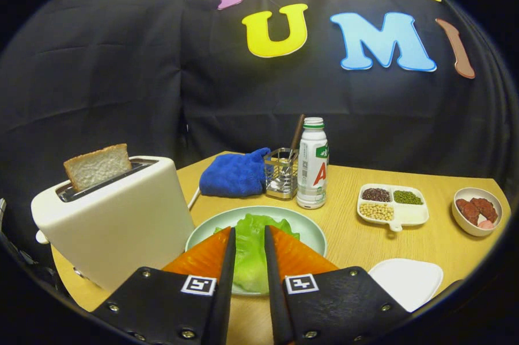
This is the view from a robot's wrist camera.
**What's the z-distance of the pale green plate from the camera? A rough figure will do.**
The image puts the pale green plate at a depth of 0.27m.

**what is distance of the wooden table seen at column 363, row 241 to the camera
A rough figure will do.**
From the viewpoint of this photo, the wooden table is 0.24m away.

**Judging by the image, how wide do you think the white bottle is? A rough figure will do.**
The white bottle measures 0.06m across.

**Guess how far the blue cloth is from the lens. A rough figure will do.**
Relative to the camera, the blue cloth sits at a depth of 0.45m.

